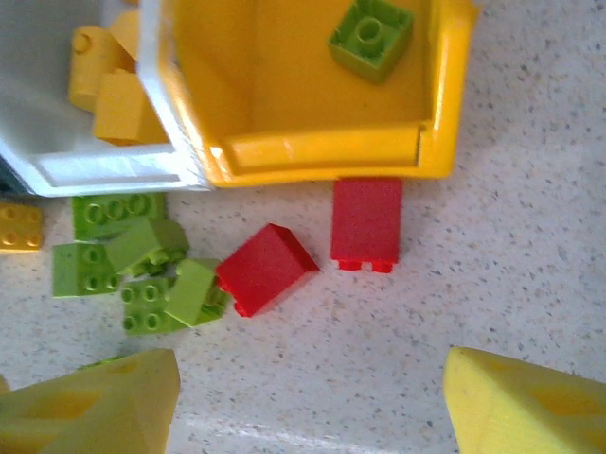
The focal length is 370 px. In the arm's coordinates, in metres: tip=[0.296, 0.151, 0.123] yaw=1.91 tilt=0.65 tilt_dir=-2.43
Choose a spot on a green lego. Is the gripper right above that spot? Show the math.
Green lego: at (371, 36)
Where the gripper would land: (363, 322)
Gap right in the picture ≈ 0.011 m
Gap up in the picture ≈ 0.150 m
Picture right, in the arm's axes = (cos(yaw), sin(yaw)) = (cos(1.91), sin(1.91)) = (-0.333, 0.943)
Picture up, in the arm's axes = (-sin(yaw), cos(yaw)) = (-0.943, -0.333)
Move = gap right * picture right + gap up * picture up = 0.011 * (-0.333, 0.943) + 0.150 * (-0.943, -0.333) = (-0.145, -0.040) m
Target = tip + move = (0.296, 0.151) + (-0.145, -0.040) = (0.151, 0.111) m
Distance to move = sqrt((-0.145)^2 + (-0.040)^2) = 0.150 m
Lined up (within 0.02 m)? 0.150 >= 0.02, so no
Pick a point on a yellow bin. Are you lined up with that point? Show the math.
Yellow bin: at (284, 95)
Where the gripper would land: (363, 322)
Gap right in the picture ≈ -0.042 m
Gap up in the picture ≈ 0.131 m
Picture right, in the arm's axes = (cos(yaw), sin(yaw)) = (cos(1.91), sin(1.91)) = (-0.333, 0.943)
Picture up, in the arm's axes = (-sin(yaw), cos(yaw)) = (-0.943, -0.333)
Move = gap right * picture right + gap up * picture up = -0.042 * (-0.333, 0.943) + 0.131 * (-0.943, -0.333) = (-0.110, -0.083) m
Target = tip + move = (0.296, 0.151) + (-0.110, -0.083) = (0.186, 0.068) m
Distance to move = sqrt((-0.110)^2 + (-0.083)^2) = 0.138 m
Lined up (within 0.02 m)? 0.138 >= 0.02, so no
